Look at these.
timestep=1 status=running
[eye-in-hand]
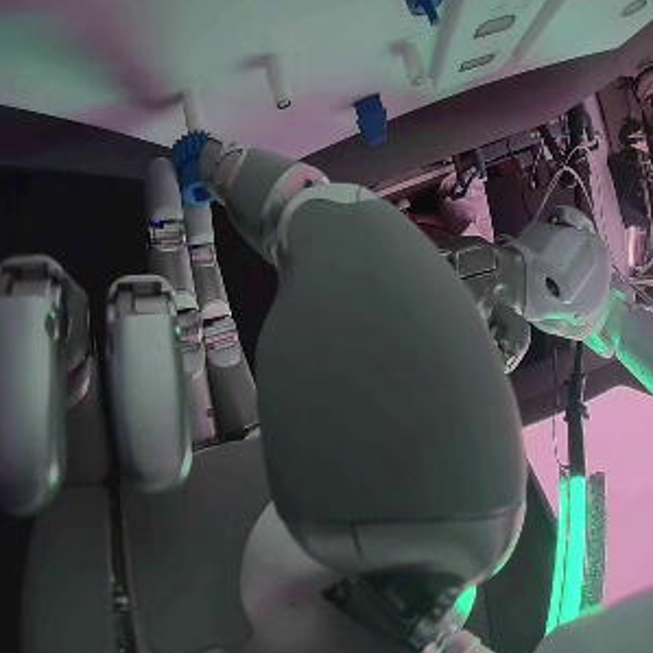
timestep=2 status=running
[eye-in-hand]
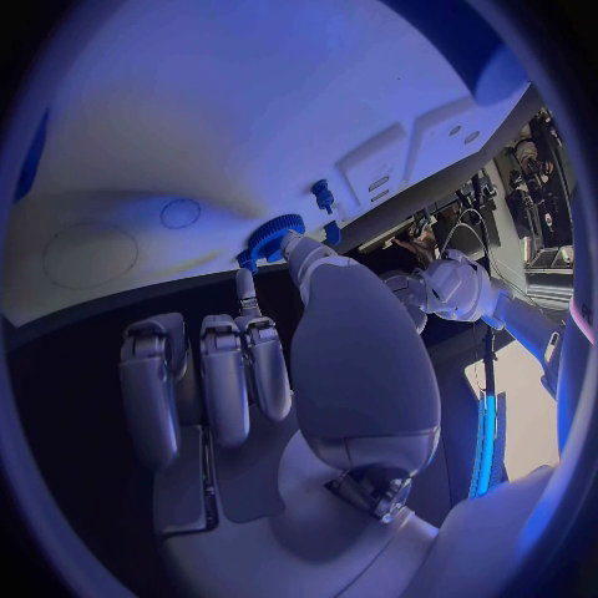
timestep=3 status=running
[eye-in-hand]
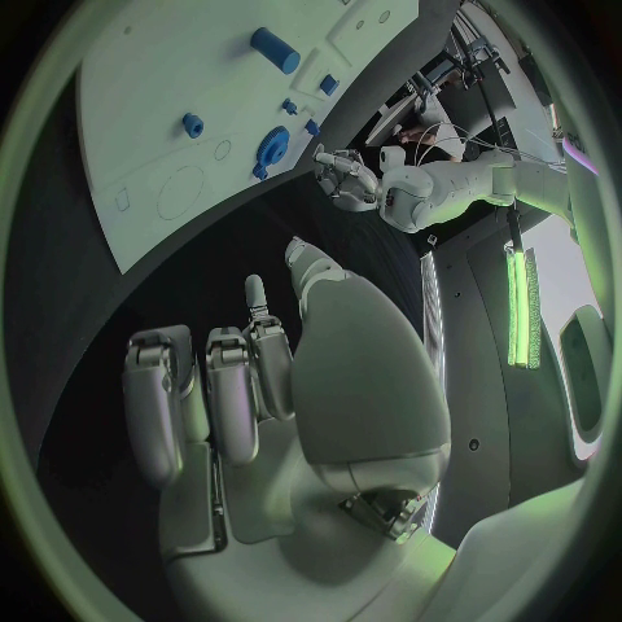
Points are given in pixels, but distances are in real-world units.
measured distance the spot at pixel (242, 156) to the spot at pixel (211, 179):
53 mm
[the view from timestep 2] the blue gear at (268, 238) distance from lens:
148 mm
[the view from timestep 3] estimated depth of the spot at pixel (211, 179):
182 mm
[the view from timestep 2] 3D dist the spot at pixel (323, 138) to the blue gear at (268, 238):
86 mm
